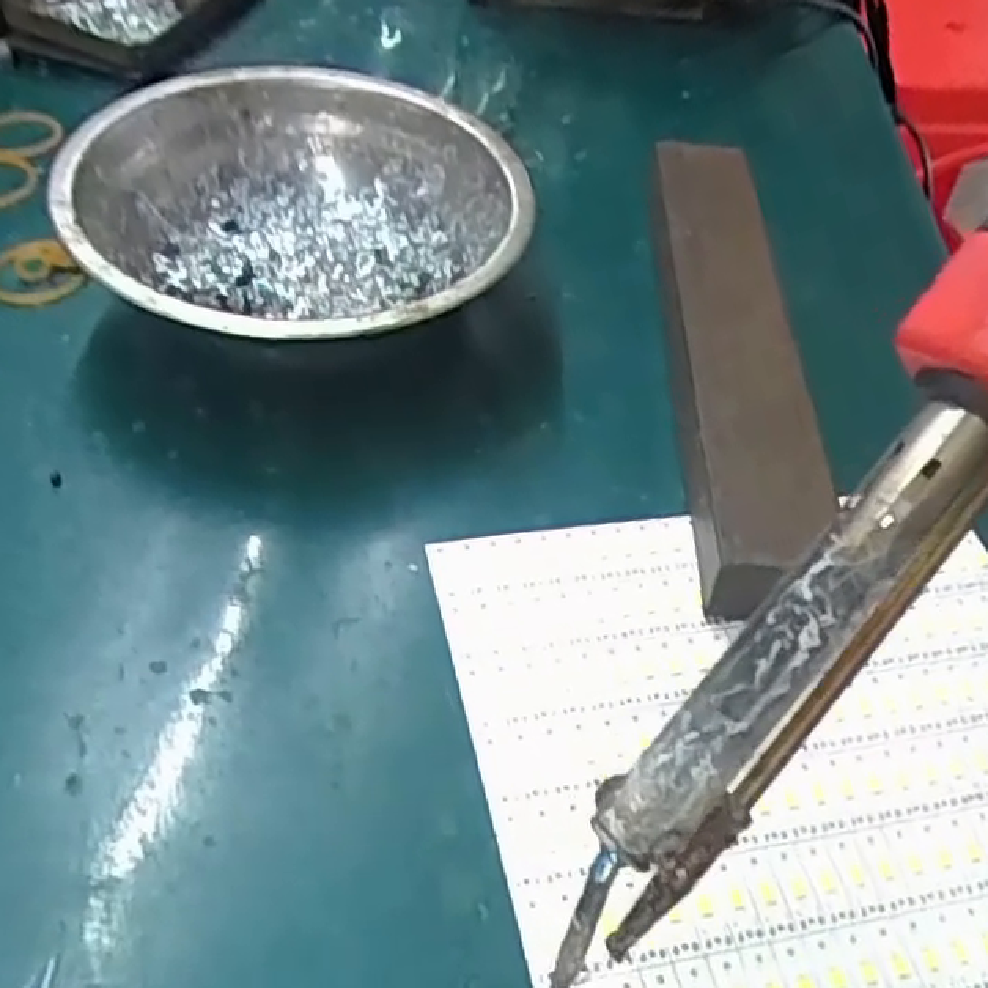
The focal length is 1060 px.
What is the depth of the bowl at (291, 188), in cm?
30.3
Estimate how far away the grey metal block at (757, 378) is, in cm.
30.4
